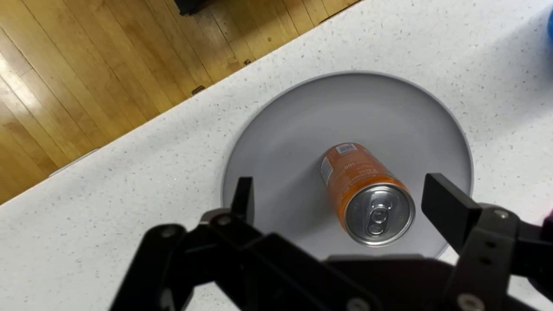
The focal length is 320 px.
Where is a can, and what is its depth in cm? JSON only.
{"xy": [373, 204], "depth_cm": 22.3}
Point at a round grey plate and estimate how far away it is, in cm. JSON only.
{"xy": [365, 108], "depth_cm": 31.1}
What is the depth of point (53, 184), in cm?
31.8
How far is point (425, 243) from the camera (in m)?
0.358
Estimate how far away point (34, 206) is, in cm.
32.4
